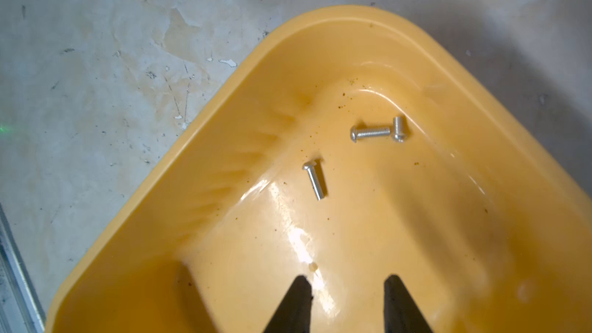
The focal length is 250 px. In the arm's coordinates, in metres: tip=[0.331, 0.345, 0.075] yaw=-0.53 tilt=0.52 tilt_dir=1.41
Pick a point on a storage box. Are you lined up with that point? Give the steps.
Storage box: at (243, 146)
Going straight down, the gripper lands at: (359, 240)
Gap right in the picture ≈ -0.063 m
Gap up in the picture ≈ 0.054 m
Picture right, in the arm's axes = (cos(yaw), sin(yaw)) = (cos(-0.53), sin(-0.53)) = (0.863, -0.506)
Picture up, in the arm's axes = (-sin(yaw), cos(yaw)) = (0.506, 0.863)
Move = gap right × picture right + gap up × picture up = -0.063 × (0.863, -0.506) + 0.054 × (0.506, 0.863) = (-0.027, 0.078) m
Target = tip + move = (0.331, 0.345) + (-0.027, 0.078) = (0.304, 0.423) m
Length of the move = √((-0.027)² + 0.078²) = 0.083 m
Lined up (within 0.02 m)? 0.083 ≥ 0.02, so no
